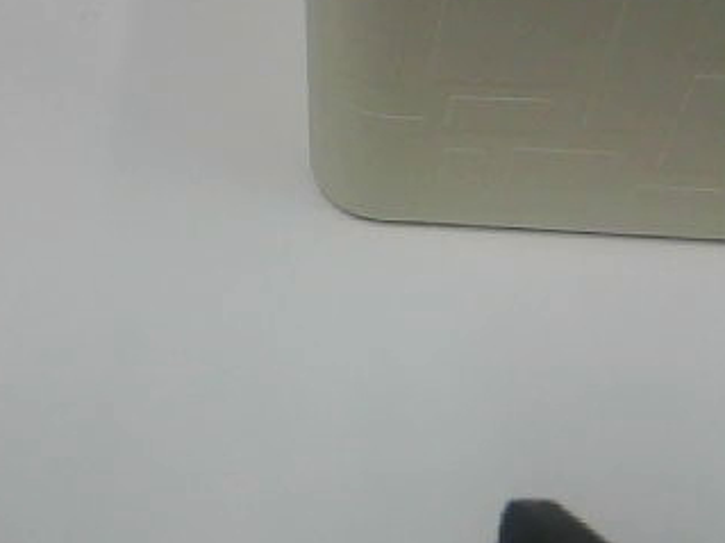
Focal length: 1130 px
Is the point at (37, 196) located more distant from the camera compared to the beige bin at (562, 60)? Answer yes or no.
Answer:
yes
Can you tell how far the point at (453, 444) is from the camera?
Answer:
41.9 cm
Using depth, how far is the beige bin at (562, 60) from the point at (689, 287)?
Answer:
12.4 cm
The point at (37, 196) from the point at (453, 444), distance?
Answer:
20.3 cm
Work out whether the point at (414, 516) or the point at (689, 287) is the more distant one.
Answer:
the point at (689, 287)
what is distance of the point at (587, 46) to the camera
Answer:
39.8 cm
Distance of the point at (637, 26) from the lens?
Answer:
39.0 cm
